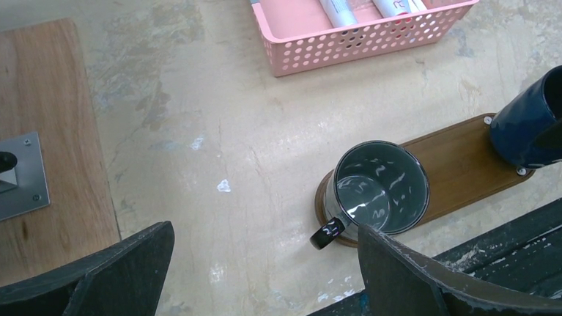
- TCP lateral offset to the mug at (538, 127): 10.6in right
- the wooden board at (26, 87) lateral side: left
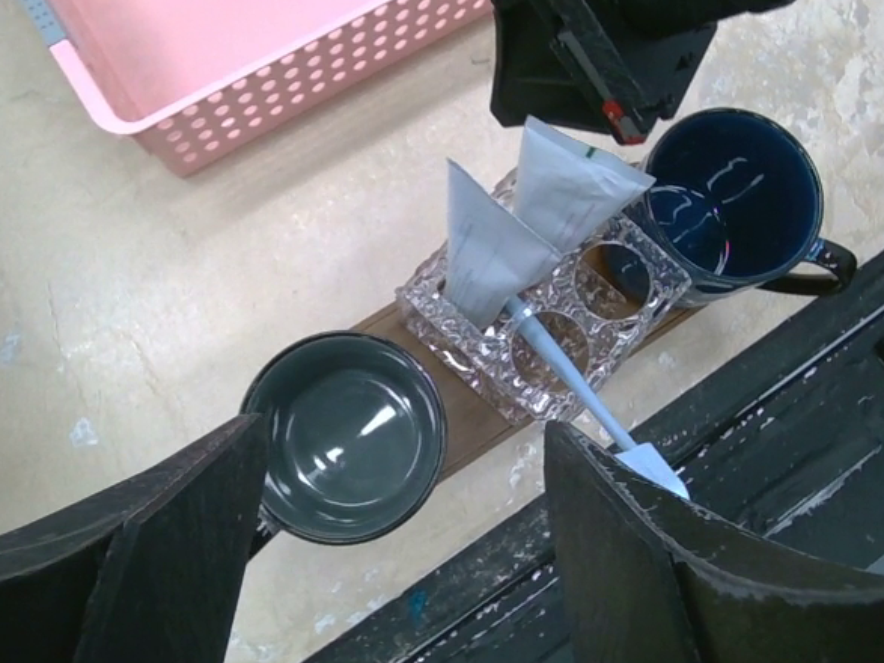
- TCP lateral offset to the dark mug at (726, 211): 6.9in right
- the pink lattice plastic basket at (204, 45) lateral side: left
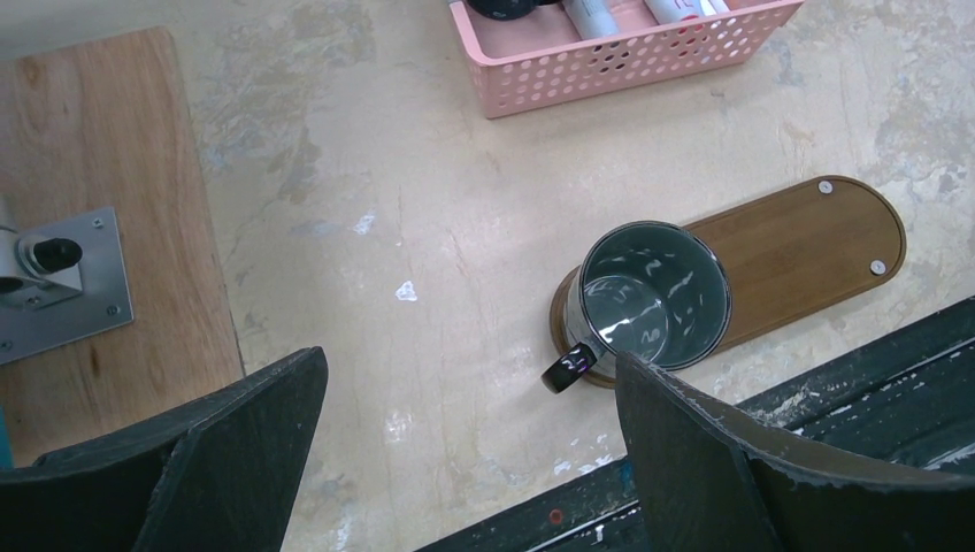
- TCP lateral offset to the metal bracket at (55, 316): 12.6in left
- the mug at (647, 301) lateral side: right
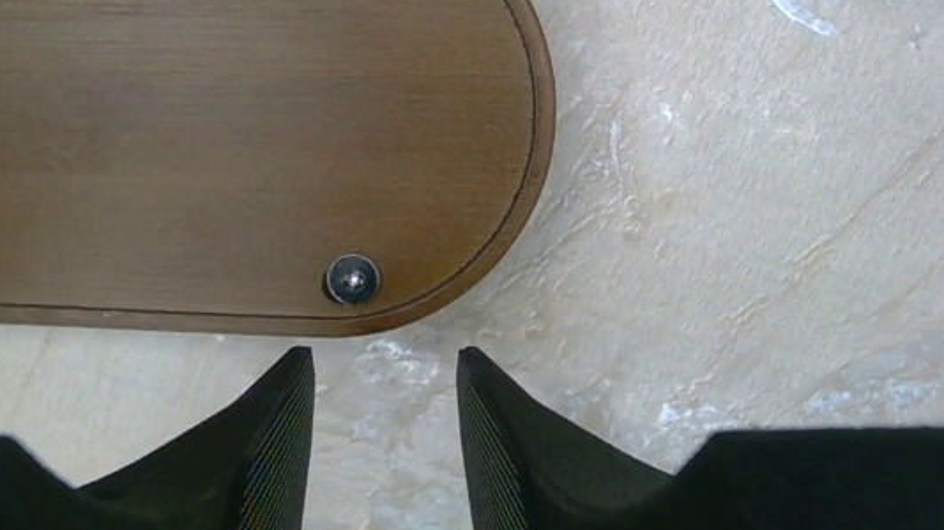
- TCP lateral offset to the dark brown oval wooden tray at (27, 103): 3.4in left
